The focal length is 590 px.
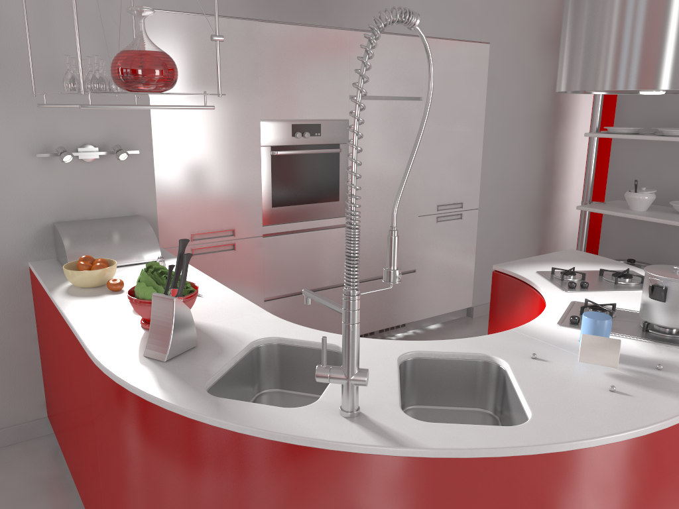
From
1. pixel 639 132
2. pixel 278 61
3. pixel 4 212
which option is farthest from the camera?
pixel 639 132

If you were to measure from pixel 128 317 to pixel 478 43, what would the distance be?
3.10 meters

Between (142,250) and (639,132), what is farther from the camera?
(639,132)

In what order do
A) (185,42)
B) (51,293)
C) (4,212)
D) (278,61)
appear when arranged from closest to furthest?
(51,293), (4,212), (185,42), (278,61)

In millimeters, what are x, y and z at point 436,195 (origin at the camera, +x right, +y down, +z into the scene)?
(679, -410, 4112)

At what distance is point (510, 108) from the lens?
172 inches

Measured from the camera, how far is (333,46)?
3399 millimetres

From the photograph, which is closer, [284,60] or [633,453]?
[633,453]

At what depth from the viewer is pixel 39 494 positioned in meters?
2.47

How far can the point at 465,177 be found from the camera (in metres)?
4.24

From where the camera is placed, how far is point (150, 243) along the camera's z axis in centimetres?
274

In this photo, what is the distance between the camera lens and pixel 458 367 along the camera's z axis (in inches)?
69.7

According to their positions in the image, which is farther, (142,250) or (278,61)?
(278,61)

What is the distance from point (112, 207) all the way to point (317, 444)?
2.02 metres

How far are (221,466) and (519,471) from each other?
69 cm

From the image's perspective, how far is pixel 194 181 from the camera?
10.1 ft

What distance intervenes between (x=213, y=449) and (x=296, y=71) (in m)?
2.41

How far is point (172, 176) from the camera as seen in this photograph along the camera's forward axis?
9.90 feet

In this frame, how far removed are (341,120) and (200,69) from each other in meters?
0.92

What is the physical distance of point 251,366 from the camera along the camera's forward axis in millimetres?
1826

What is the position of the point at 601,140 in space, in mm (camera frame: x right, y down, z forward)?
(2182, -952, 4893)

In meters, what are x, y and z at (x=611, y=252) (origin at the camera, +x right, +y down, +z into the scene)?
(2.14, -0.02, 4.63)

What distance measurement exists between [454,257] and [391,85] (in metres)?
1.37
